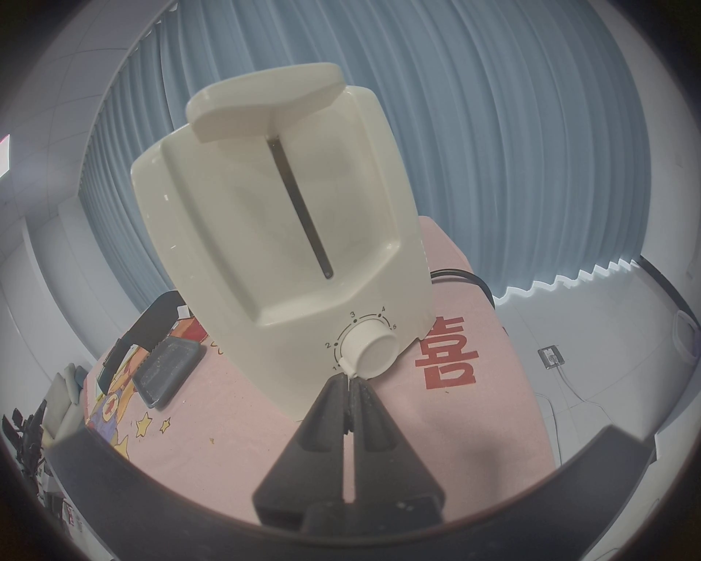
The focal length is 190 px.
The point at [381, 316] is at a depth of 100mm.
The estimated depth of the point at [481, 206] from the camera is 784mm.
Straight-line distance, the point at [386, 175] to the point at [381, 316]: 72mm.
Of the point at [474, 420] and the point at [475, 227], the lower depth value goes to the point at [474, 420].
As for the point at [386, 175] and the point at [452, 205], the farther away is the point at [452, 205].
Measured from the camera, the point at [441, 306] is 154mm away.
